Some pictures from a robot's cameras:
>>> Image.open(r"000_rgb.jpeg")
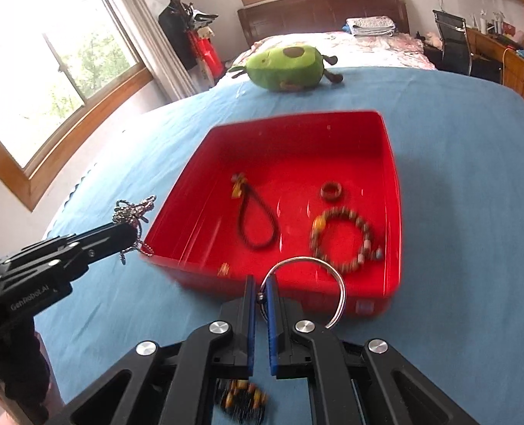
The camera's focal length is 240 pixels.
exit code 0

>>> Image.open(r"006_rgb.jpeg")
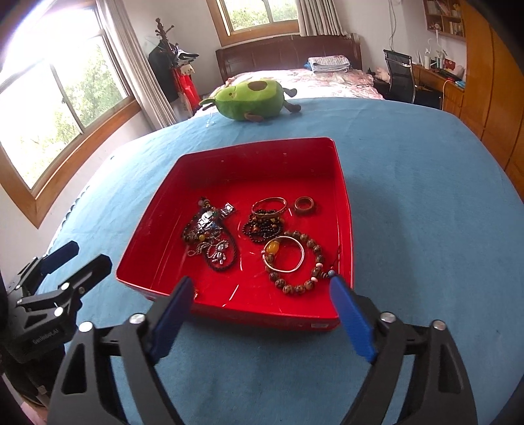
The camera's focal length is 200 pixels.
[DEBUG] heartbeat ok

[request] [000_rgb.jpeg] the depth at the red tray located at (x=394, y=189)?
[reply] approximately 191 millimetres
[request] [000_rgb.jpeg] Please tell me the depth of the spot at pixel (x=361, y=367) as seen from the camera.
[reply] approximately 62 millimetres
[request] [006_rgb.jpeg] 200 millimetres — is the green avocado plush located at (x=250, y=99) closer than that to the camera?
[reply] no
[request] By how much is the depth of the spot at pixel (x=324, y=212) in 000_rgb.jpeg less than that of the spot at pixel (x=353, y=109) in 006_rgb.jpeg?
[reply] 170 millimetres
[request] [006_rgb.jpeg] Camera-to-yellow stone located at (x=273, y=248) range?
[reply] approximately 233 millimetres
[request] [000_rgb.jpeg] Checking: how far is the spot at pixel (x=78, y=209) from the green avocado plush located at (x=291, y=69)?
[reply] approximately 657 millimetres
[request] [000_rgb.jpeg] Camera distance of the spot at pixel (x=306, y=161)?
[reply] approximately 332 millimetres
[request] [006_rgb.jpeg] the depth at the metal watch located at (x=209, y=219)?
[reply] approximately 272 millimetres
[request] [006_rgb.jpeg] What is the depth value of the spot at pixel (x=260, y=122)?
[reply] approximately 463 millimetres
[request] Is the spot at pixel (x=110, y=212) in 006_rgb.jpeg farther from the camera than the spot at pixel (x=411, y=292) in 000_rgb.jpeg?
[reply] yes
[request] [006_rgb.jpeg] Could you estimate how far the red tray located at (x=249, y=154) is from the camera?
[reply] approximately 295 millimetres
